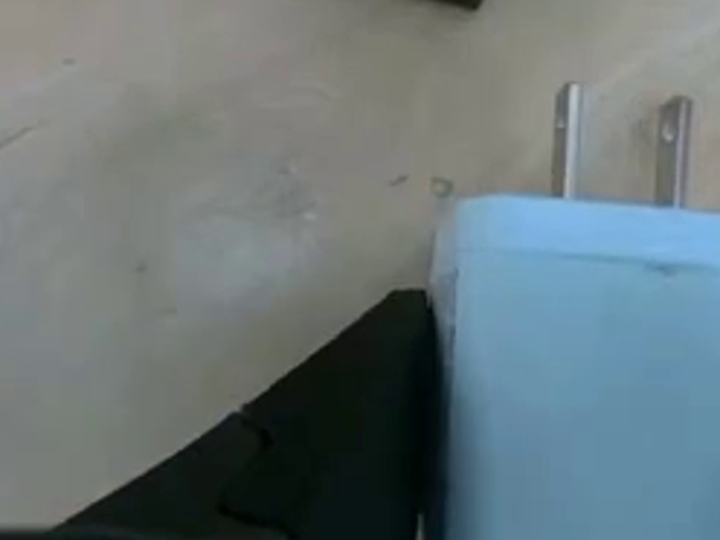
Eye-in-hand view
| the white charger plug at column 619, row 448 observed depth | 9 cm |
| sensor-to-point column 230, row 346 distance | 12 cm |
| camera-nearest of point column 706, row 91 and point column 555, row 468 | Point column 555, row 468 |
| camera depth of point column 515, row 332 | 9 cm |
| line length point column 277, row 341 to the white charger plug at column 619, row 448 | 4 cm |
